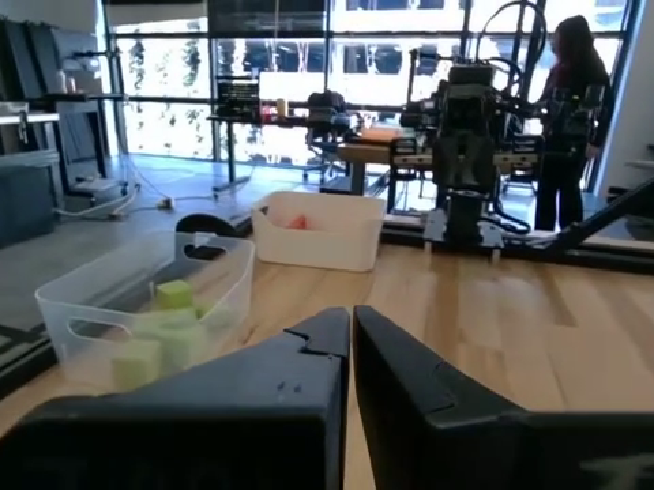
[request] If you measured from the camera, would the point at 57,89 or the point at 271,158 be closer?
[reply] The point at 57,89.
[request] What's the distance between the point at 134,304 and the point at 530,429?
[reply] Roughly 52.1 cm.
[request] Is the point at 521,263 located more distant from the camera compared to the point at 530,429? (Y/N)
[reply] Y.
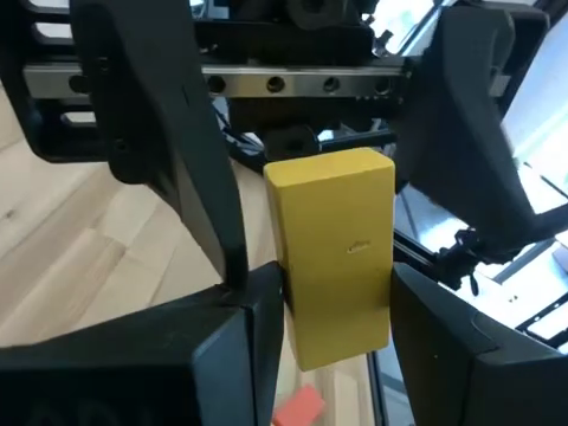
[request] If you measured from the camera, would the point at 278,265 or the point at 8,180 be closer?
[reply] The point at 278,265.
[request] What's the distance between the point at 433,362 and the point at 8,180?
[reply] Roughly 43.4 cm.
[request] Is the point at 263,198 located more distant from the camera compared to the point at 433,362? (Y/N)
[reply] Y.
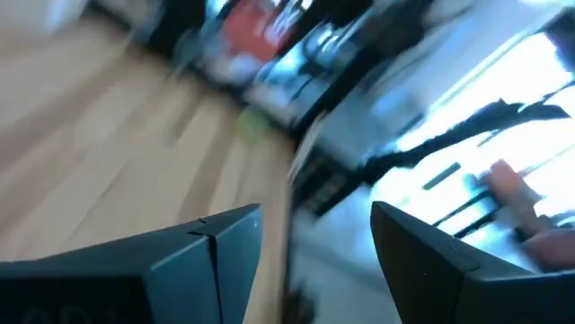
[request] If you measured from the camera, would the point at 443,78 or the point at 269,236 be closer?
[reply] The point at 269,236.
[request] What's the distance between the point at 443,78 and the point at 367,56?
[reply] Roughly 359.5 cm.
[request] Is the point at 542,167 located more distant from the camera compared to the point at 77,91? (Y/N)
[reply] Y.
